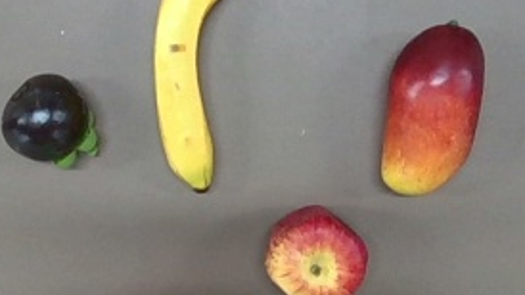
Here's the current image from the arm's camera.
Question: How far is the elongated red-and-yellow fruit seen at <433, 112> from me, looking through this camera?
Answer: 491 mm

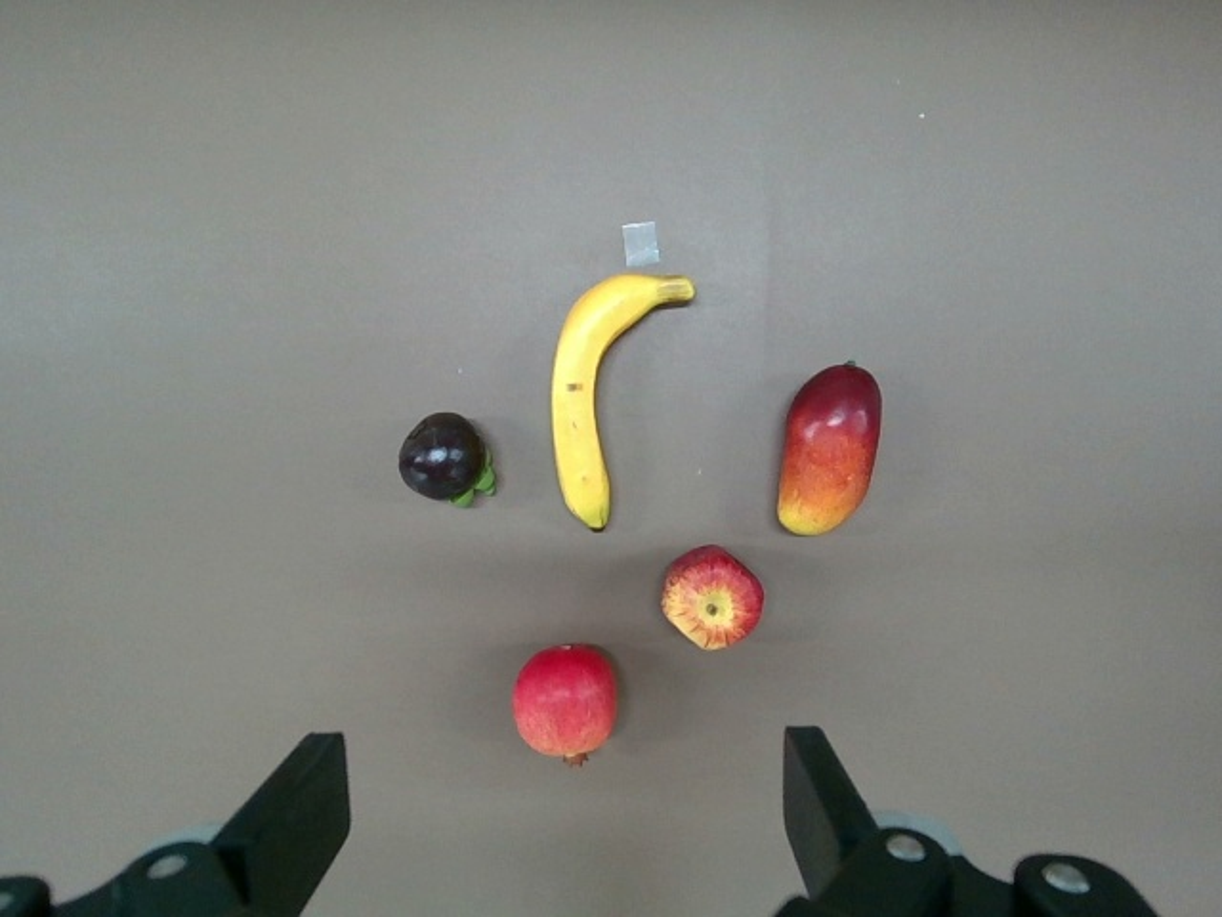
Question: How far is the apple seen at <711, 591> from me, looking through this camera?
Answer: 504 mm

